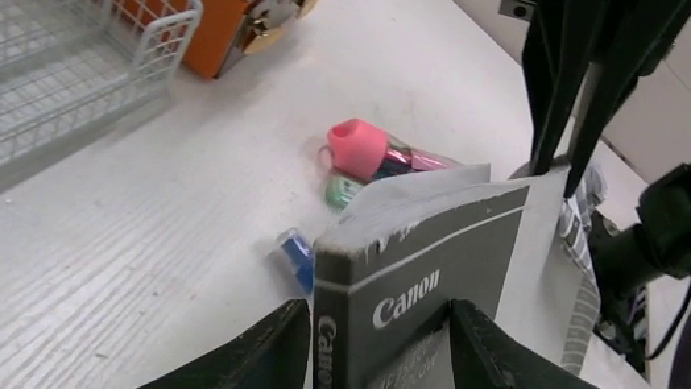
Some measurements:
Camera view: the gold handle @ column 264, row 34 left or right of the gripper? left
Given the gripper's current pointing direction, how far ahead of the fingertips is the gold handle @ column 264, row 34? approx. 28.5 centimetres
